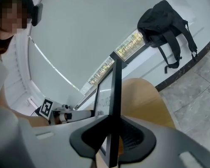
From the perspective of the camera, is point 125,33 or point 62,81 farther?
point 62,81

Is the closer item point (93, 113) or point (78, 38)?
point (93, 113)

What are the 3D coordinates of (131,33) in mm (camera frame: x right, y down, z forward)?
(243, -505, 496)

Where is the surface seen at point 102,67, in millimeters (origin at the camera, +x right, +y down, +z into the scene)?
(-40, -226, 877)

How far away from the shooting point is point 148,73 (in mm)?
460

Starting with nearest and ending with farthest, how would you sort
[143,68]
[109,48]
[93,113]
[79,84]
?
[93,113]
[143,68]
[109,48]
[79,84]

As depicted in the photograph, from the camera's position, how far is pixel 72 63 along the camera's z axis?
86.8 centimetres

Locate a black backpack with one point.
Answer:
(163, 21)

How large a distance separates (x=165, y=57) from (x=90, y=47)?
764mm

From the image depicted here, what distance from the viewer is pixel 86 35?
0.632 m

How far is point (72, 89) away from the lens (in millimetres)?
1170

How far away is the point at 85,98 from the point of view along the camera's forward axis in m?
1.315

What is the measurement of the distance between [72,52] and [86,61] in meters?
0.240

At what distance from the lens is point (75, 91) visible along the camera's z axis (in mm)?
1193

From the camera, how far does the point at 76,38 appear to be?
2.207ft

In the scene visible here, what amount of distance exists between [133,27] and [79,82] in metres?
1.025

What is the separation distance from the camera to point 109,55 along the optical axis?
69.4 cm

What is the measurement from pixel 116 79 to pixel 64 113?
17.5 cm
